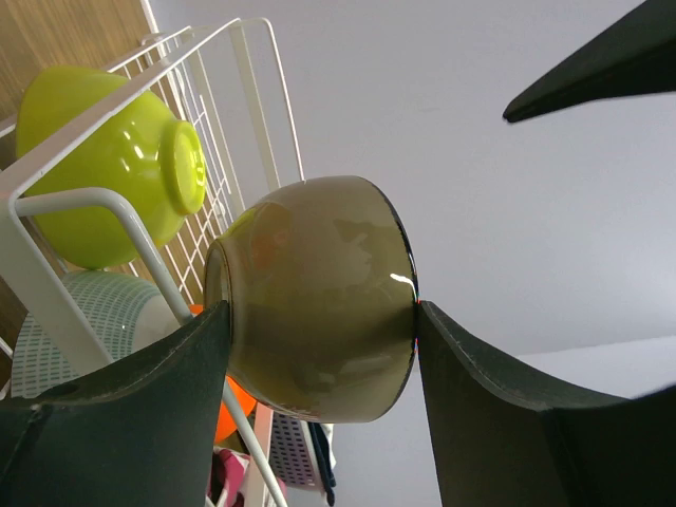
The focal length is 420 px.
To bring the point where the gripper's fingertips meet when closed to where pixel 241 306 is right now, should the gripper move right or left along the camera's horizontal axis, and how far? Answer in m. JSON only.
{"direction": "left", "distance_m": 0.029}

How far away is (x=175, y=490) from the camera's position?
93 mm

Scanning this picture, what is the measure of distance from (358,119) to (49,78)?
427 millimetres

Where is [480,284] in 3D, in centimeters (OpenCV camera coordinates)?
(25.2, 5.2, 74.9)

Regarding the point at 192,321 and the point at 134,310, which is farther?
the point at 134,310

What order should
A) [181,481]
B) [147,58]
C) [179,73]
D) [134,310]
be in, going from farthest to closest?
[179,73] → [147,58] → [134,310] → [181,481]

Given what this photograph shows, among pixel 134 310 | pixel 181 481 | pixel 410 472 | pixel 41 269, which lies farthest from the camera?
pixel 410 472

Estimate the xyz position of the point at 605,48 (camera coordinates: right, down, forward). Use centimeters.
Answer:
(8.2, -6.4, 12.7)

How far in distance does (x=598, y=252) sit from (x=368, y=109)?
482 millimetres

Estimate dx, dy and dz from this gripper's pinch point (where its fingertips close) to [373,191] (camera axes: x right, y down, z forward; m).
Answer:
(0.019, -0.044, 0.011)

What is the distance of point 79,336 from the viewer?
0.132 m

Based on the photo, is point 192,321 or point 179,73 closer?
point 192,321

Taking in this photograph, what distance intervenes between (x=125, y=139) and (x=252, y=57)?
1.262ft

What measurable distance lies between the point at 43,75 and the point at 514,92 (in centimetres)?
54.2

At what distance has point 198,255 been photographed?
20.15 inches

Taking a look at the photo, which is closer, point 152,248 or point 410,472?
point 152,248

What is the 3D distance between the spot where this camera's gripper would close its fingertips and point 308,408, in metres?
0.039

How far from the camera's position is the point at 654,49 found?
0.374ft

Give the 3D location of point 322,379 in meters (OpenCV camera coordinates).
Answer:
(-0.006, 0.044, 0.146)

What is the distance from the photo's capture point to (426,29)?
514 mm

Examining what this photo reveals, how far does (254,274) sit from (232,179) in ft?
1.620

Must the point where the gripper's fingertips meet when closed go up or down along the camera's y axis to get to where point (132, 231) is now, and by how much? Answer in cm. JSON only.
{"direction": "up", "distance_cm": 2.6}

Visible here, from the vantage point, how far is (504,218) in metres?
0.671

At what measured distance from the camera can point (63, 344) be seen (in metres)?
0.134

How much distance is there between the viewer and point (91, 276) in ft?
0.703

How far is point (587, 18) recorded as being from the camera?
1.675 ft

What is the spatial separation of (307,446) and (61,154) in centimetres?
47.9
